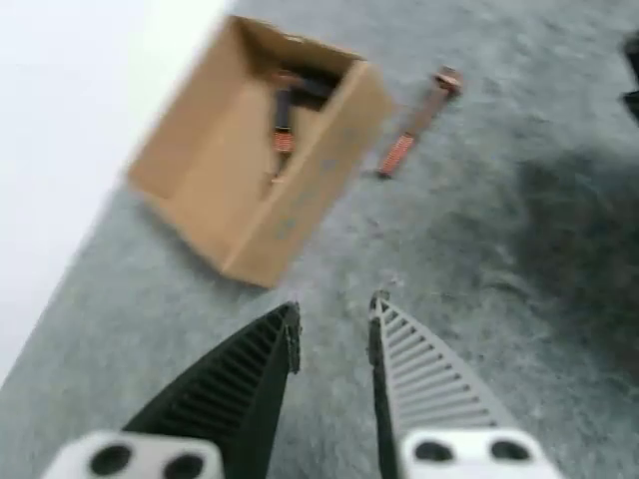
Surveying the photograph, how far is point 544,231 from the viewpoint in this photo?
23.6 centimetres

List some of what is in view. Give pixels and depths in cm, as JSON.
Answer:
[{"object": "box", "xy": [251, 200], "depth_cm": 35.3}, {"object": "bolt", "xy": [417, 122], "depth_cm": 29.5}]

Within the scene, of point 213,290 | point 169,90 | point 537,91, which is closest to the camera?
point 537,91

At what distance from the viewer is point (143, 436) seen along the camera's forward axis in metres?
0.079

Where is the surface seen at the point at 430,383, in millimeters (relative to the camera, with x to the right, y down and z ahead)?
(22, 29, 90)

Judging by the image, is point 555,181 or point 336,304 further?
point 336,304

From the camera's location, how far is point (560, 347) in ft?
0.713

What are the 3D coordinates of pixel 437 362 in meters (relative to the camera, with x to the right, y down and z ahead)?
(0.025, 0.026, 0.096)

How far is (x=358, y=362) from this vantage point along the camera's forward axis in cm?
26.8

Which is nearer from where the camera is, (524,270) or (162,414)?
(162,414)

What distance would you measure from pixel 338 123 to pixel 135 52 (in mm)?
239

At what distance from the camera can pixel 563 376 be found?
0.213 meters

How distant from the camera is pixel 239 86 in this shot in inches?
14.92

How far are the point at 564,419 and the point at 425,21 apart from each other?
0.871ft

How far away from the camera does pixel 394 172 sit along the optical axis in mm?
294

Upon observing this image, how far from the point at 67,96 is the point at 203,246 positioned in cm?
20.4

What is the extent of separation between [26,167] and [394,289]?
32.3cm

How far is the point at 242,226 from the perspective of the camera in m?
0.349
